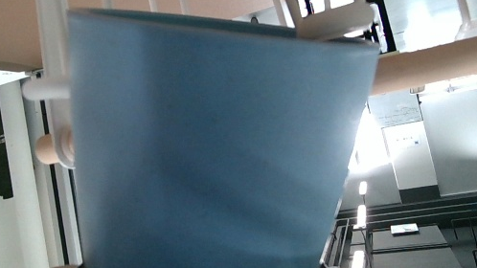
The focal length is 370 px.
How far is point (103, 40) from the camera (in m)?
0.072
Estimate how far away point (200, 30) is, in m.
0.068
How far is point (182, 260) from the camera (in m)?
0.086
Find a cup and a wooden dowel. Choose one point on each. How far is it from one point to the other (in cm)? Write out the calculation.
Cup: at (212, 171), depth ≈ 7.8 cm
Wooden dowel: at (462, 60), depth ≈ 12.4 cm
Gap across the image ≈ 8.6 cm
Depth gap = 12.4 − 7.8 = 4.6 cm
Total distance = √(gap across the image² + depth gap²) = √(8.6² + 4.6²) = 9.8 cm
